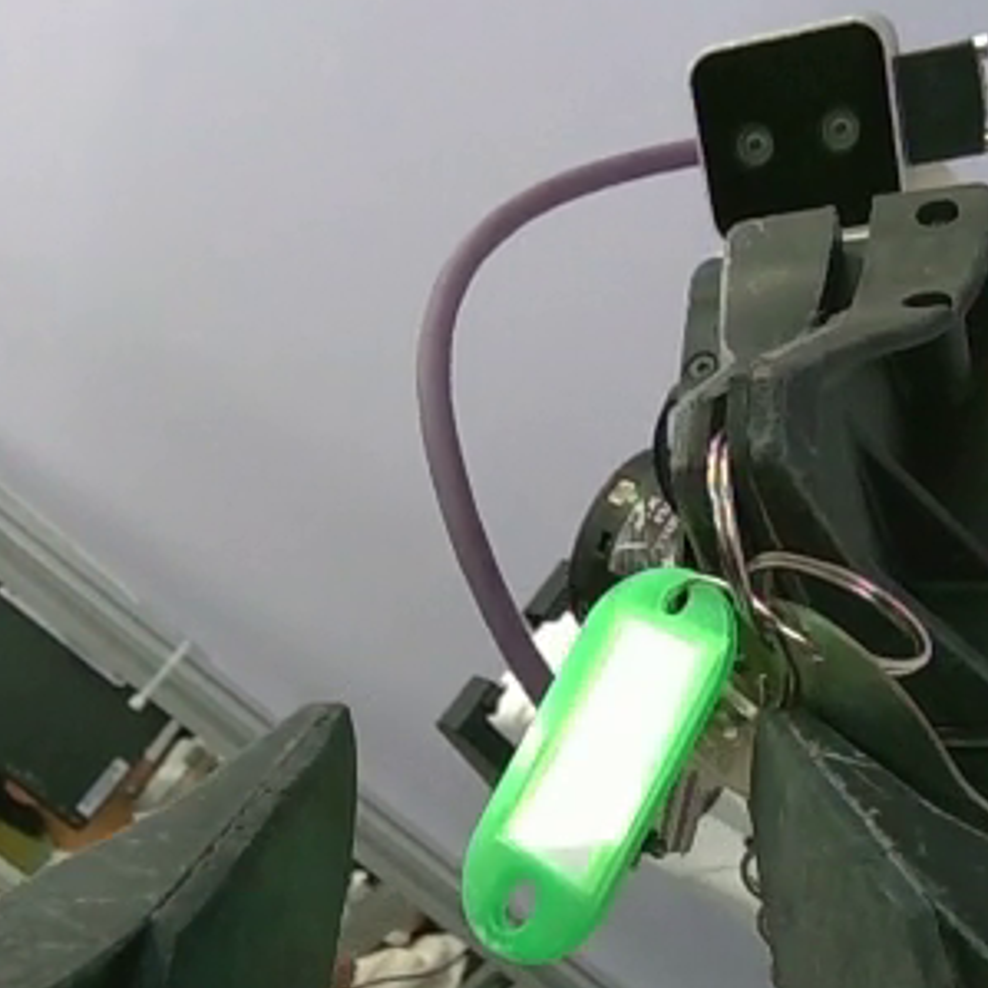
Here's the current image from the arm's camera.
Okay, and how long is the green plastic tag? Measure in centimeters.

Approx. 4.6cm

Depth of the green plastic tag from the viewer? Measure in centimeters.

Approx. 13.2cm

